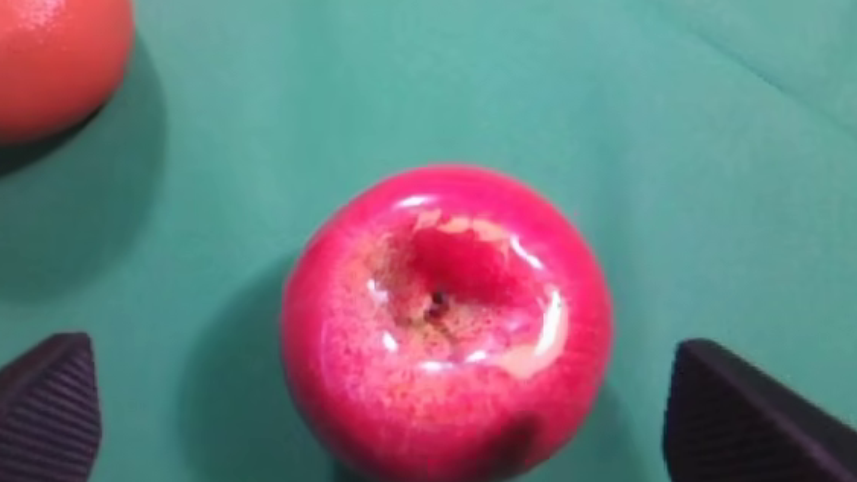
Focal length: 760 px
For the apple at (448, 306), the width is 7.4 centimeters.
Along the camera's viewing axis, the apple at (448, 306) is 16.9 centimeters out.
